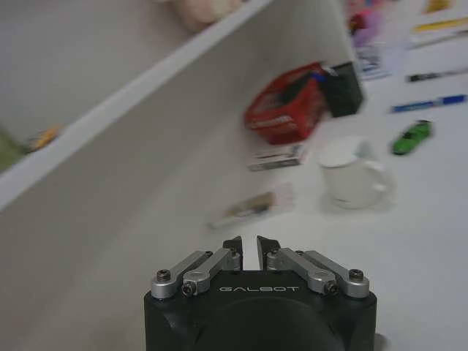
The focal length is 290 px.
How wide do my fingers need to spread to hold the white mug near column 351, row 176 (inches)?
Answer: Something like 3.7 in.
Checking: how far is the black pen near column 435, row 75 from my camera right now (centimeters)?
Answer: About 65.7 cm.
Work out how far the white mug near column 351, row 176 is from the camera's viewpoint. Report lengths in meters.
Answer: Somewhere near 0.440 m.
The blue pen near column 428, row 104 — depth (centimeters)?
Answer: Looks like 58.4 cm.
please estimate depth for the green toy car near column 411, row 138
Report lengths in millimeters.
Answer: 515 mm from the camera.
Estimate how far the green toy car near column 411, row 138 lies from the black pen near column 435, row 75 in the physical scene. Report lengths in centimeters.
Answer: About 26.1 cm, straight-line.
